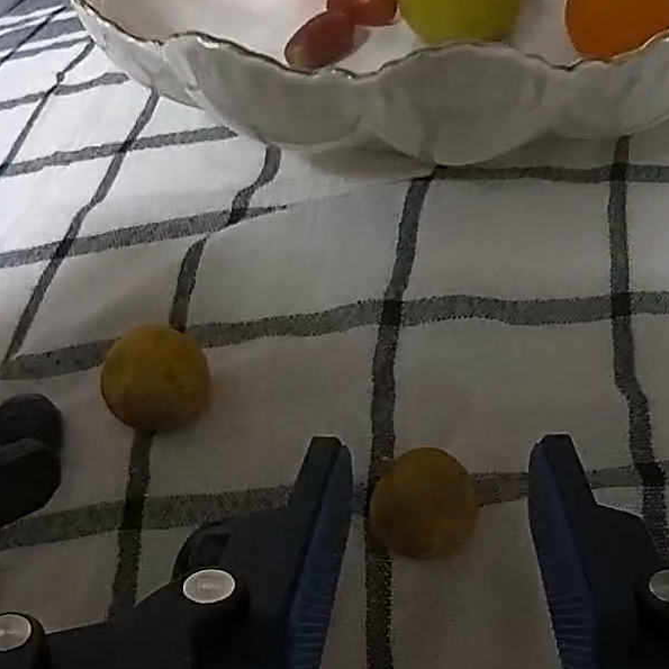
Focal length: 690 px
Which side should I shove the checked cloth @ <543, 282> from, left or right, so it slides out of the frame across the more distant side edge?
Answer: right
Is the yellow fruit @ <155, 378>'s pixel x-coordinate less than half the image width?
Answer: yes
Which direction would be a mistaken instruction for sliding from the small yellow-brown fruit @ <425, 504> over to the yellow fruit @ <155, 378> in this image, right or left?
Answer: right
